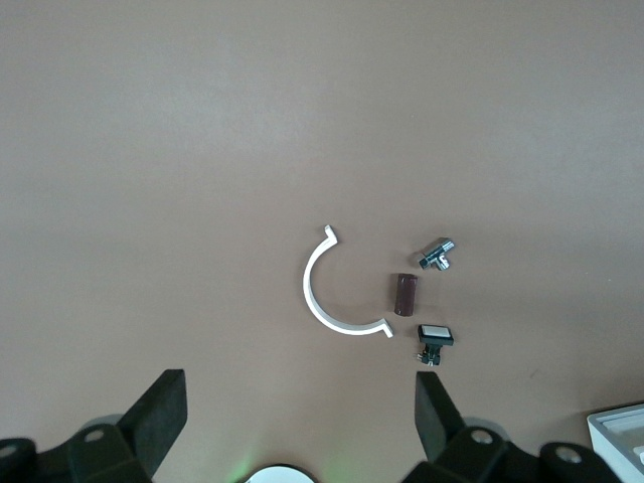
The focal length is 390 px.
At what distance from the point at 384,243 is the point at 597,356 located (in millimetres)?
385

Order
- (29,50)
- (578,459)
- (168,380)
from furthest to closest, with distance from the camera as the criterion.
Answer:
(29,50)
(168,380)
(578,459)

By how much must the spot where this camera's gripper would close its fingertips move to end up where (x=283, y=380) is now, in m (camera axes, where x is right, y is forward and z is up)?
(-0.061, 0.499, -0.168)

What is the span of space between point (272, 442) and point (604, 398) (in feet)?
1.837

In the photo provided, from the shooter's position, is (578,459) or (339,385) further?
(339,385)

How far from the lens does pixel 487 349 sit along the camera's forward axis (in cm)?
62.5

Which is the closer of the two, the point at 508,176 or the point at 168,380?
the point at 168,380

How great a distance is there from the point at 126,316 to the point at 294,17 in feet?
1.786

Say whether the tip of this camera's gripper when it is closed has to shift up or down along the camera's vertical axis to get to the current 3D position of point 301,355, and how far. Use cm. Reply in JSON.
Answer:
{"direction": "down", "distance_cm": 12.1}

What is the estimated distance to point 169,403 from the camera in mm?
137

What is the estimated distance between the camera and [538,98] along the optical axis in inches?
21.42

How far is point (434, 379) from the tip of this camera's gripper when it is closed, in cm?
5.6

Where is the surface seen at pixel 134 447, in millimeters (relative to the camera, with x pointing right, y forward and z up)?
(-57, 114, -60)

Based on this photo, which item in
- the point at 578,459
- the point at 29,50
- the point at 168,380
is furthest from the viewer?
the point at 29,50

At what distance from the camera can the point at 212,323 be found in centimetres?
65.2

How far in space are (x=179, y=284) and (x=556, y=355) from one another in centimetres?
62.1

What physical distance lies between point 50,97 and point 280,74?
358 mm

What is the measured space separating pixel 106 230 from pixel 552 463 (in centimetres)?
68.3

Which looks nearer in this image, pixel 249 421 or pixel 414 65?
pixel 414 65

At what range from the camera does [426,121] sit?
56.2 cm

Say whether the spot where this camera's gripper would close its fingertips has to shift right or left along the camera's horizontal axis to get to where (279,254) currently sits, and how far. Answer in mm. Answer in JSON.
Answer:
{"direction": "left", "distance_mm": 62}

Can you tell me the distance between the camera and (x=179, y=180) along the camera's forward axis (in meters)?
0.607

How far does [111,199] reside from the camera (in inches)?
24.45

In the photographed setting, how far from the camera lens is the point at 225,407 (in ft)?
2.240

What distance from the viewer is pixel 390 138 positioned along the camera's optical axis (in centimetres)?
57.1

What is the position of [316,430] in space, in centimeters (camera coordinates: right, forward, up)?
(-1.5, 67.9, -32.2)

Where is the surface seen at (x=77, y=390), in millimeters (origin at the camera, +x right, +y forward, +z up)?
(-447, 699, -262)
